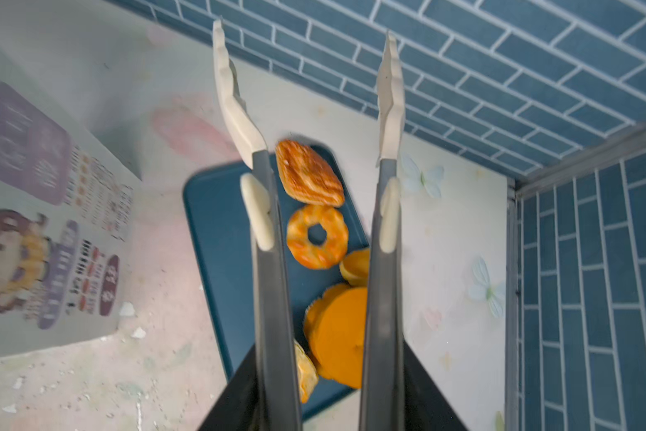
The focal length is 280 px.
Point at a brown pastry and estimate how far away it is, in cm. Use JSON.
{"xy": [311, 184], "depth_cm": 45.9}
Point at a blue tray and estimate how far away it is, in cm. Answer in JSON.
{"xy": [211, 192], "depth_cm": 47.7}
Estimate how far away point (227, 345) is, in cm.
41.0
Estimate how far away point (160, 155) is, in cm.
48.0
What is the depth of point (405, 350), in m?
0.085
